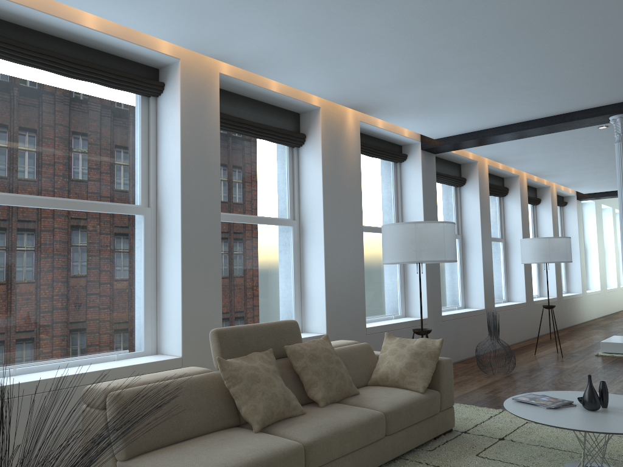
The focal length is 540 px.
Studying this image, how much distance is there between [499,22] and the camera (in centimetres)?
376

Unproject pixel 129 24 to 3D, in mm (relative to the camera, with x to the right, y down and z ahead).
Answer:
(-1232, -1417, 3647)

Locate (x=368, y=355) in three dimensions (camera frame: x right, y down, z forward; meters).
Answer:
(0.47, 1.00, 4.44)

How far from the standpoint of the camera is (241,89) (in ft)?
16.4

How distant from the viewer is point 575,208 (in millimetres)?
12848

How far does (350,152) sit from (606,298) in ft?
38.2

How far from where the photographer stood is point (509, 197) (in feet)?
33.0

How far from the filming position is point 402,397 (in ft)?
12.6

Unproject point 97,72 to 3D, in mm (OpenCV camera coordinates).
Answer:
(-1572, -1184, 3955)

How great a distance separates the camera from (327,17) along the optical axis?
11.9 feet

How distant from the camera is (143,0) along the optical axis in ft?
11.0

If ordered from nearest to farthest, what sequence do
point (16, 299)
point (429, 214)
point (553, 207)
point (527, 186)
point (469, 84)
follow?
1. point (16, 299)
2. point (469, 84)
3. point (429, 214)
4. point (527, 186)
5. point (553, 207)

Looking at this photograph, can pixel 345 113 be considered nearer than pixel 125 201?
No

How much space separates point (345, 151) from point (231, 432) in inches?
140

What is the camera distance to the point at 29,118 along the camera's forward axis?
372 centimetres

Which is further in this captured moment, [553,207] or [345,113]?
[553,207]

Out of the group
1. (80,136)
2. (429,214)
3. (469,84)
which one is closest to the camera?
(80,136)

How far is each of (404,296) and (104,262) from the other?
431cm

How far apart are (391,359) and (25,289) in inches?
106

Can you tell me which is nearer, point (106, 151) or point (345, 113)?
point (106, 151)

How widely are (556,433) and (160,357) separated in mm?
3082

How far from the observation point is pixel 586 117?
5863 millimetres

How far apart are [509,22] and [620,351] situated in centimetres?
594
